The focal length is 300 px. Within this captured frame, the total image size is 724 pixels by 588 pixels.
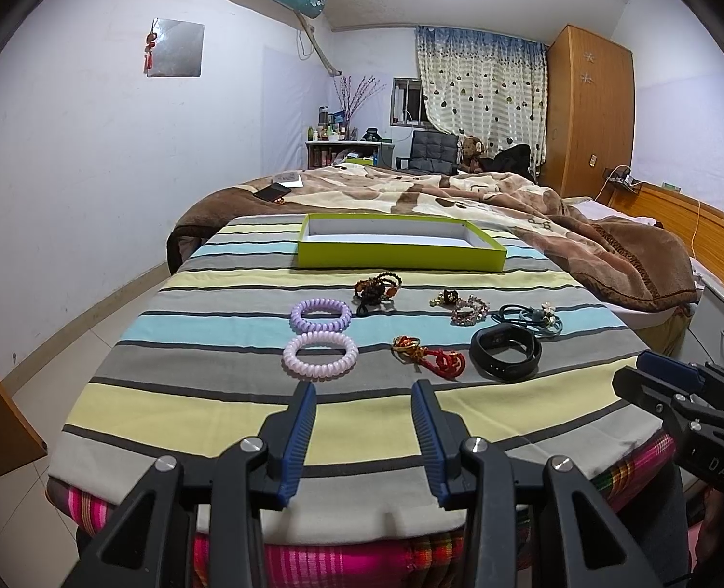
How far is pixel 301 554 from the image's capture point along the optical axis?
0.091 m

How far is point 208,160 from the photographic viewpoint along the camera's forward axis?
154.8 cm

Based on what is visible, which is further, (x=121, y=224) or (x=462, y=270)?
(x=121, y=224)

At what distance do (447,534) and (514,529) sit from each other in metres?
0.087

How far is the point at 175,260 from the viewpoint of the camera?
0.924 meters

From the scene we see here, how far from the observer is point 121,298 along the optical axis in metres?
1.162

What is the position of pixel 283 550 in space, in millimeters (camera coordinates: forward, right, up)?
(91, -35, -113)

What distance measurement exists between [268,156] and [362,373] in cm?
233.9

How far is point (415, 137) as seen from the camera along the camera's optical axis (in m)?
2.545

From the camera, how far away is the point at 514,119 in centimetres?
217.0

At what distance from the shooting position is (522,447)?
5.67 inches

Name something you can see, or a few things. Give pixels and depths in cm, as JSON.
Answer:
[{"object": "striped cloth", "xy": [222, 415], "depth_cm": 16.1}, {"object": "shallow lime-green box", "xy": [399, 255], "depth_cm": 36.2}]

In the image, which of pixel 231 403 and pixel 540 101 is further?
pixel 540 101

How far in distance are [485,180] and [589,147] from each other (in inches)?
39.95

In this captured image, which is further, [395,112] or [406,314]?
[395,112]

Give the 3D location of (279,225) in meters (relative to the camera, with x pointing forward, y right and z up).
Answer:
(0.523, -0.152, 0.128)

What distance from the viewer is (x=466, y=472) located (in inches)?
2.67

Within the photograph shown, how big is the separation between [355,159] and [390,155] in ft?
1.248
